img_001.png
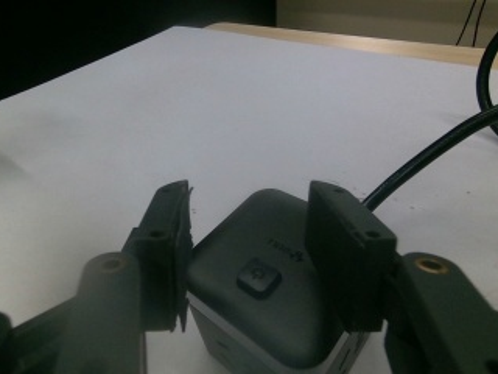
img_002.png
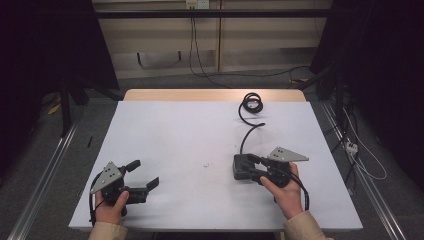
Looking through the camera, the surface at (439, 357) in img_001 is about 5.1cm away.
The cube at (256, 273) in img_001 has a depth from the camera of 11.4cm.
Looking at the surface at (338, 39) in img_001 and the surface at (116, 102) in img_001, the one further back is the surface at (338, 39) in img_001.
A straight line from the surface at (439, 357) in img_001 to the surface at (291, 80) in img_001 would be 33.9cm long.
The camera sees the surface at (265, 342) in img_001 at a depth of 10.1cm.
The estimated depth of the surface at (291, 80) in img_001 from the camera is 36.1cm.
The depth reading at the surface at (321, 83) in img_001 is 34.8cm.
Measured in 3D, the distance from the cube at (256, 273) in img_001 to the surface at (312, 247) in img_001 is 2.0cm.
